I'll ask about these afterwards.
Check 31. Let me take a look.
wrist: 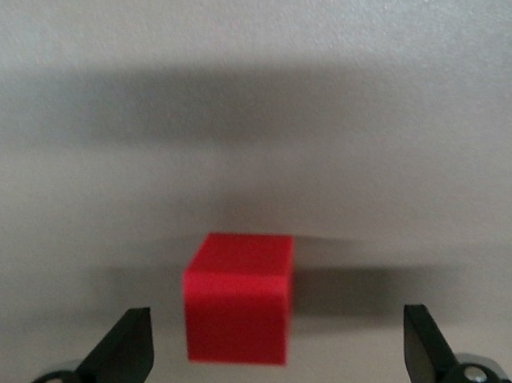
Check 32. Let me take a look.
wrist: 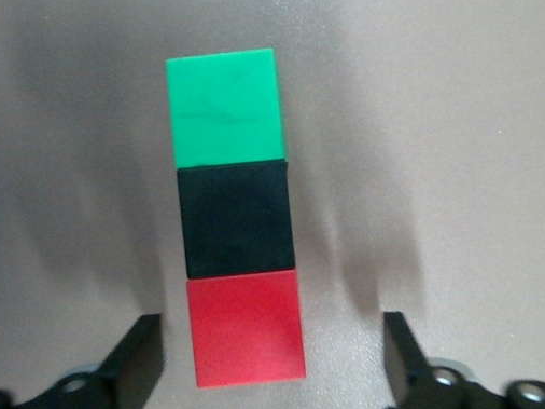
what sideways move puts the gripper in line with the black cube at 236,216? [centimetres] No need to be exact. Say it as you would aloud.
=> one centimetre to the left
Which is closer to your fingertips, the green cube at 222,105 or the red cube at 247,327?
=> the red cube
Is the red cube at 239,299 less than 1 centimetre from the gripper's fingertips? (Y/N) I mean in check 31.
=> N
